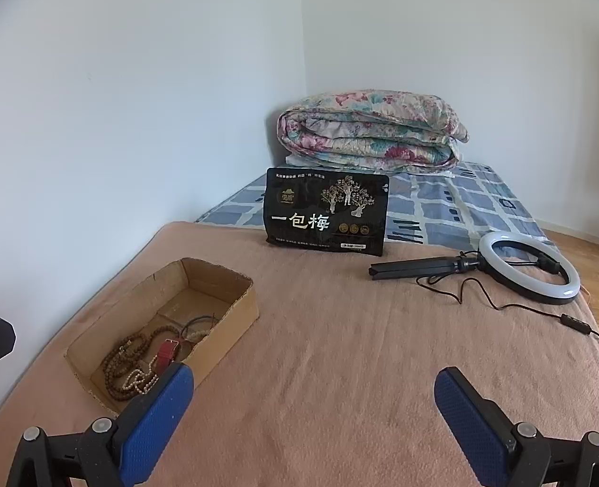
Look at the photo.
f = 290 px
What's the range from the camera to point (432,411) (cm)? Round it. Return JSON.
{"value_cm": 26}

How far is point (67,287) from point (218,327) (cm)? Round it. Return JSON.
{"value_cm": 38}

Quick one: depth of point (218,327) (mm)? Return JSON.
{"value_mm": 329}

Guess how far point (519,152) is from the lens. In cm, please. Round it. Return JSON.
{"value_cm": 121}

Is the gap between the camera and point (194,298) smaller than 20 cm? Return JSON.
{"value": false}

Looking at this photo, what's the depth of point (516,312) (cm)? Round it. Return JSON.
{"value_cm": 37}

